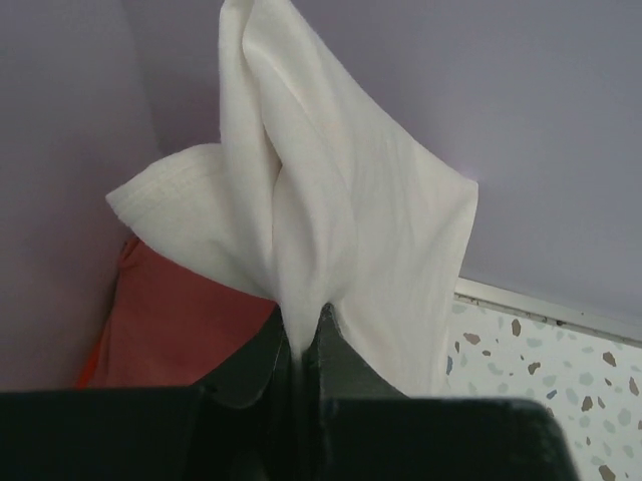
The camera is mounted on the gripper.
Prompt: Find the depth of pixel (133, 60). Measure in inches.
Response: about 10.5 in

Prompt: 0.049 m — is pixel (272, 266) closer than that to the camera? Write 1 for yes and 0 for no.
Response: 0

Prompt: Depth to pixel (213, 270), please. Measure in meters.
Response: about 0.128 m

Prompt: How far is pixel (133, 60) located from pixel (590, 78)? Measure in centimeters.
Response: about 28.4 cm

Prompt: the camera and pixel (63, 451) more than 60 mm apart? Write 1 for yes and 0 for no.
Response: 0

